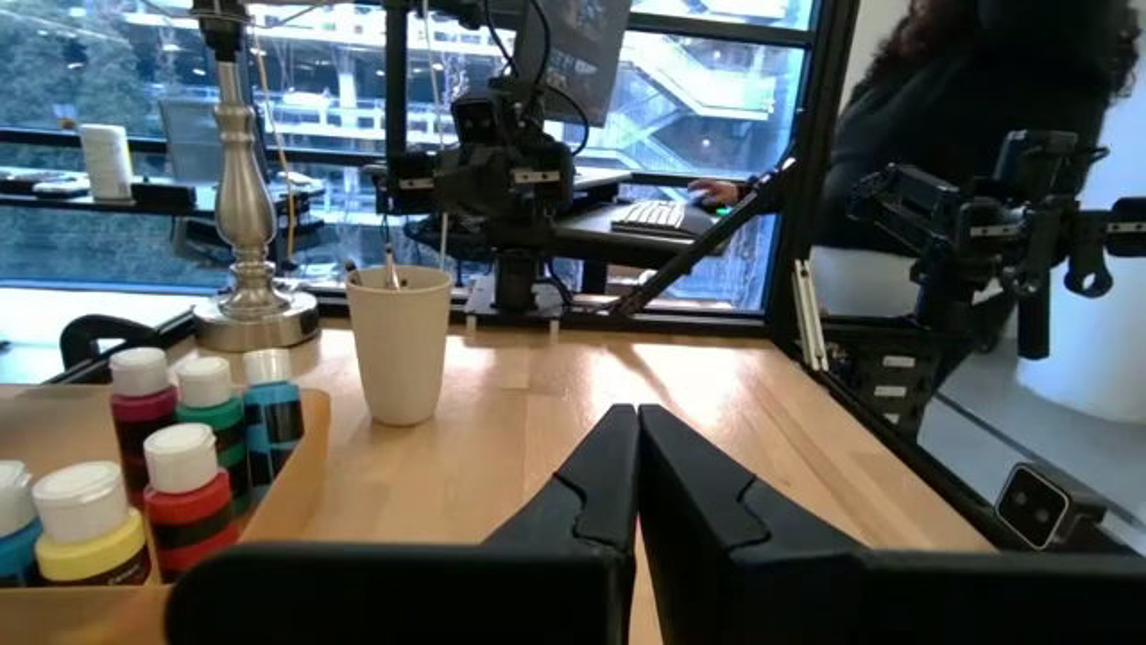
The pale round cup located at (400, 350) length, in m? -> I'd guess 0.14 m.
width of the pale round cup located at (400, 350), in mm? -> About 72 mm across.
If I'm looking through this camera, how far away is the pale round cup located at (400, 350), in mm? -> The camera is 463 mm from the pale round cup located at (400, 350).
